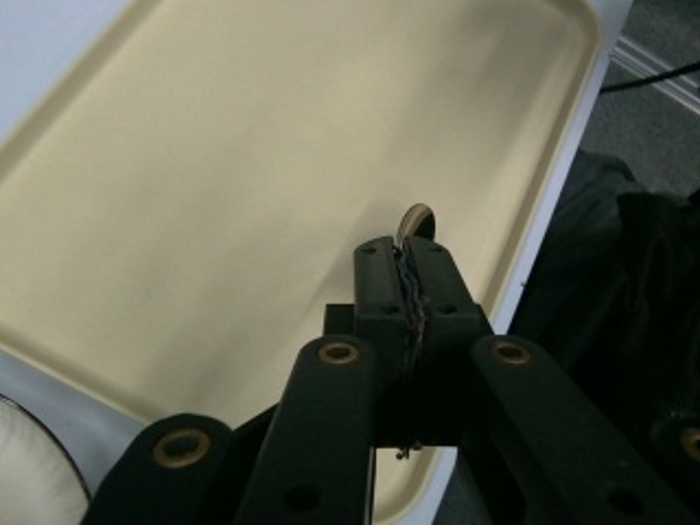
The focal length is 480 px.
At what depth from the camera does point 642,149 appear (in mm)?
1149

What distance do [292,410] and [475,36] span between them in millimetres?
334

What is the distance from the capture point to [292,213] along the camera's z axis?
267 millimetres

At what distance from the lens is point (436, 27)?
32.4 cm

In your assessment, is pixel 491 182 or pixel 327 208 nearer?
pixel 327 208

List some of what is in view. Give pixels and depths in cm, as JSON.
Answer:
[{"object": "tray", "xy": [217, 165], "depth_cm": 26.8}]

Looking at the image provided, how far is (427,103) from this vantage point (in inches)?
12.01

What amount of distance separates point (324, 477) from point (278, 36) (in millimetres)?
302

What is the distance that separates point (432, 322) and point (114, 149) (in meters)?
0.239

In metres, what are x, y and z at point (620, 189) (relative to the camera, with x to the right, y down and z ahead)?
(0.217, -0.059, 0.379)

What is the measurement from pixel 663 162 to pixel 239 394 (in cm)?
126.5

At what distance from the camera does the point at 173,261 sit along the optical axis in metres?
0.248

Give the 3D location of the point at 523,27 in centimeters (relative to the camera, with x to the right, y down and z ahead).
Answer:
(12.5, -16.9, 33.8)

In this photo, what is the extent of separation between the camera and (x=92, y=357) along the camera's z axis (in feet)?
0.748

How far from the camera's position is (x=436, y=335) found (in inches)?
3.22

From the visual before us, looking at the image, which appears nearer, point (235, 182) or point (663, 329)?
point (235, 182)

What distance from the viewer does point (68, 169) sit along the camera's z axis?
252mm

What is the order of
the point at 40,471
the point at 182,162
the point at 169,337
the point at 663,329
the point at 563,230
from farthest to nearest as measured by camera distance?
the point at 563,230
the point at 663,329
the point at 182,162
the point at 169,337
the point at 40,471
